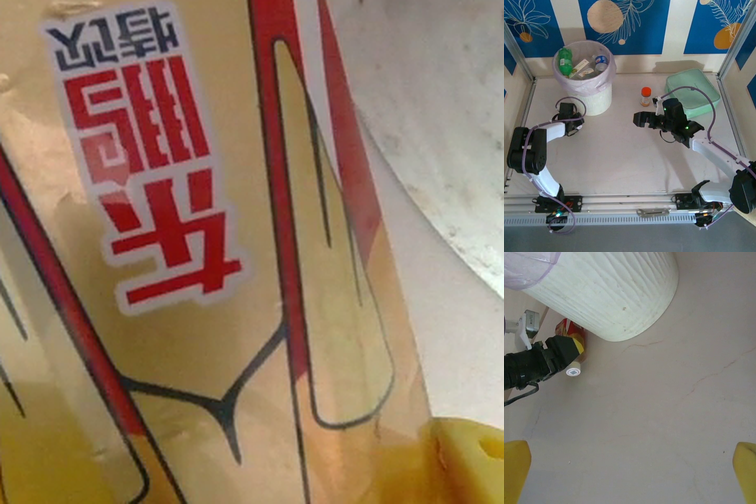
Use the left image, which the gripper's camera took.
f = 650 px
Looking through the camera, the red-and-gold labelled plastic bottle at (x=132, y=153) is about 6.3 centimetres away.
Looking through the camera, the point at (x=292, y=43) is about 6.8 centimetres away.
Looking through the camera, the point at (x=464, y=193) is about 11.5 centimetres away.
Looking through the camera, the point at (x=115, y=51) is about 6.3 centimetres away.
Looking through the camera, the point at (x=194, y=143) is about 6.5 centimetres away.
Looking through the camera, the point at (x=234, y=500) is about 6.6 centimetres away.
